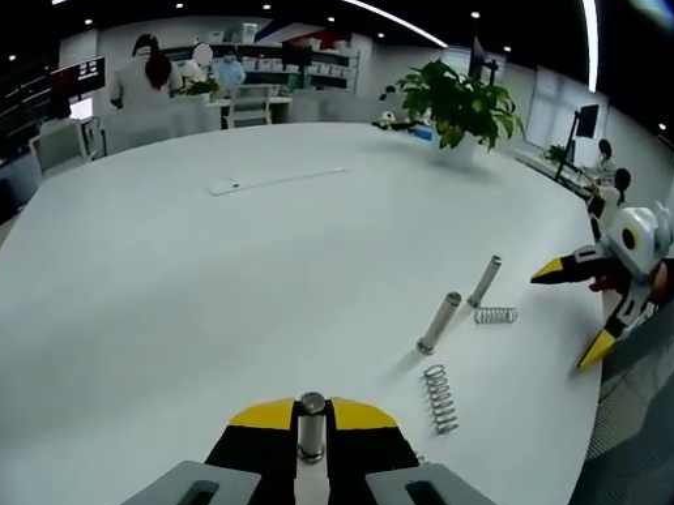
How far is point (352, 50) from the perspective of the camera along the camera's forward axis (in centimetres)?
517.6

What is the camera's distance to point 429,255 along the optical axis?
336 mm

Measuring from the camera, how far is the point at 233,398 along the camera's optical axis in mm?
155

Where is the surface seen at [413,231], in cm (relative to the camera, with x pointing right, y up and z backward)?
(10.8, 3.0, -38.1)

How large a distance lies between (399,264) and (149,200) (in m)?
0.41

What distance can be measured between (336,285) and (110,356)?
0.22 m

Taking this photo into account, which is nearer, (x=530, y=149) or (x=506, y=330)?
(x=506, y=330)

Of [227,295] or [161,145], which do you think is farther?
[161,145]

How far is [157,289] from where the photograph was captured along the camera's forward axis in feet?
0.74

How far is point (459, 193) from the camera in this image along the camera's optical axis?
574 mm

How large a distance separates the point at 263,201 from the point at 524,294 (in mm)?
392

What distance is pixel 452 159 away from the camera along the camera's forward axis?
2.486 ft

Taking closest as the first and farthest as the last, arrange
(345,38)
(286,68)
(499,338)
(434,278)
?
(499,338), (434,278), (286,68), (345,38)

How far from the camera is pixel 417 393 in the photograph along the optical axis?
0.579 ft

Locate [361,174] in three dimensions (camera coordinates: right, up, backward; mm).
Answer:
(52, 167, -571)

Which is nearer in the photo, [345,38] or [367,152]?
[367,152]

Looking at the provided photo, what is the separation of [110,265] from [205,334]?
0.17 meters

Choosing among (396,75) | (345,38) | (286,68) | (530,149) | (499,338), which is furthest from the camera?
(396,75)

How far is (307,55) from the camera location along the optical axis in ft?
10.59

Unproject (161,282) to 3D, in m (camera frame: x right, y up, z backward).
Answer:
(-0.174, -0.028, -0.234)

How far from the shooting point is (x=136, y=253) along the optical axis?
265mm

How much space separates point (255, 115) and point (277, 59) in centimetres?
283.7

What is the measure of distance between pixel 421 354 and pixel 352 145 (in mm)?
738
